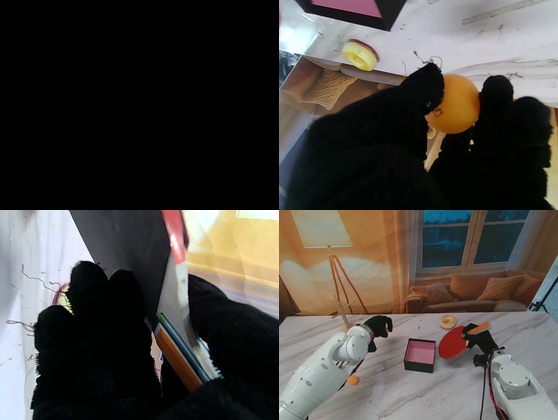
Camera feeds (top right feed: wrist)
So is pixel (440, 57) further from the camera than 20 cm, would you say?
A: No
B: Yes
B
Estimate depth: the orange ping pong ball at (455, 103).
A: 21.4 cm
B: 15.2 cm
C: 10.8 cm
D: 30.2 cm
C
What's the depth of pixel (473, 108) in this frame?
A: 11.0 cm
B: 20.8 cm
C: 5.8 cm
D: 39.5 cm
A
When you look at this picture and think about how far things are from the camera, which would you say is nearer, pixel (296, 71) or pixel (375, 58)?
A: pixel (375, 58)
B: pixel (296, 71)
A
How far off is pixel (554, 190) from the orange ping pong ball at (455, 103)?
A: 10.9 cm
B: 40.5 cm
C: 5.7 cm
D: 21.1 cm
B
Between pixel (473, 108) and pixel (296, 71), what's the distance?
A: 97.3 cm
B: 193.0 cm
A
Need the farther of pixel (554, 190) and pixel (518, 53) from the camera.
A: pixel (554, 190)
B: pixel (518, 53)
A
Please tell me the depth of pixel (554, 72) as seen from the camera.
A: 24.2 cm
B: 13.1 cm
A
